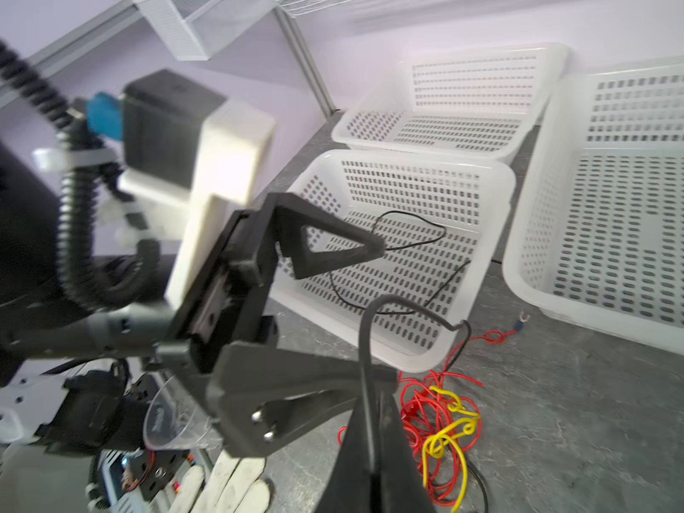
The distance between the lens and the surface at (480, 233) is 0.404 m.
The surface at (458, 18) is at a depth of 0.481 m.
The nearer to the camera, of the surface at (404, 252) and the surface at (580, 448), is the surface at (580, 448).
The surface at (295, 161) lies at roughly 0.789 m from the camera.
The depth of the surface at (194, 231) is 0.123 m.
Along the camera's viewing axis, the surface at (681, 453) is 0.219 m out.
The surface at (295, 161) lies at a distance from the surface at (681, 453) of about 0.808 m.
